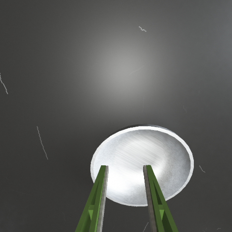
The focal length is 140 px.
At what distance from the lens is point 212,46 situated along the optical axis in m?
0.121

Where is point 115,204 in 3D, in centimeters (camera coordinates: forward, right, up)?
(20.5, 0.0, -12.6)

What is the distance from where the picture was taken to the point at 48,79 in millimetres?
139

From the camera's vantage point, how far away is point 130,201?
163mm

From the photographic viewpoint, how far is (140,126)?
0.124 metres

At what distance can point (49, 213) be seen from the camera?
216 mm

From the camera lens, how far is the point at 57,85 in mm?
141

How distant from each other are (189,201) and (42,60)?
0.250 meters

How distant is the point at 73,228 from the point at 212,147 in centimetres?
23.7

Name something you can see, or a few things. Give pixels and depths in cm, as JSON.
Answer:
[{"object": "bowl", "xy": [139, 153], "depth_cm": 16.4}]

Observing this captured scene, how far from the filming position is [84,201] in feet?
0.669

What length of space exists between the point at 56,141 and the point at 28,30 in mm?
109

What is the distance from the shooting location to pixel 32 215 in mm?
219

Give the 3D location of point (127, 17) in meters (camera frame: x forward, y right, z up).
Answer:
(0.116, 0.010, 0.080)

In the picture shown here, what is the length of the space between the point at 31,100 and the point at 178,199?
22.3 centimetres
